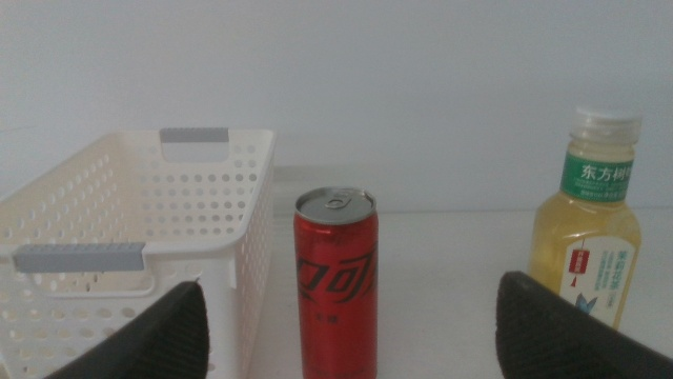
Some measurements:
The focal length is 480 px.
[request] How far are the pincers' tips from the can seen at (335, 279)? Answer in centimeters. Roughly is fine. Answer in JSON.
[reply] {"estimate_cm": 17}
